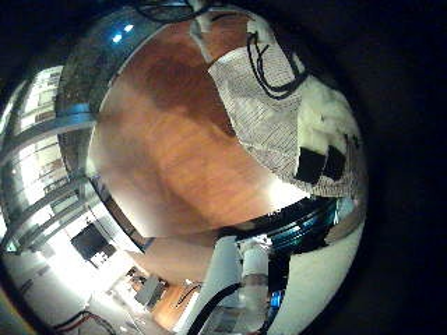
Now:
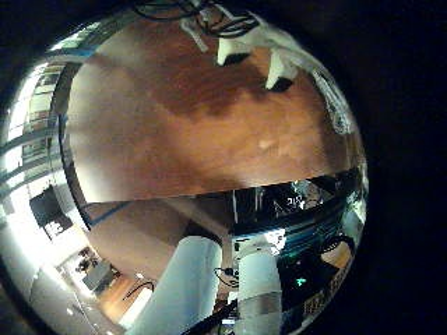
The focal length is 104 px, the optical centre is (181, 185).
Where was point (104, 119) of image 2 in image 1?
[146, 200]
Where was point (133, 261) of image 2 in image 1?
[180, 270]
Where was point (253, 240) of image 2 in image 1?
[247, 242]
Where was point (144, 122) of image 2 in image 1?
[172, 205]
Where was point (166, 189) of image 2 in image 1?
[192, 229]
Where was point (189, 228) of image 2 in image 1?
[222, 231]
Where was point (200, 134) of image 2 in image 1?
[198, 211]
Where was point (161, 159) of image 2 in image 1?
[186, 220]
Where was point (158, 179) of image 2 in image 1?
[187, 226]
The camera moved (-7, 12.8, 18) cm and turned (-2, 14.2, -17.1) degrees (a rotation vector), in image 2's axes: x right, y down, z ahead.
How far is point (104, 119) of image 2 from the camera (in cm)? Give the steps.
In image 1: (146, 200)
Lens distortion: too large to triangulate
Depth ≈ 16.3 cm
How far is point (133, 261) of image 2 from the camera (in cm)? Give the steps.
In image 1: (180, 270)
Lens distortion: too large to triangulate
Depth ≈ 213.9 cm
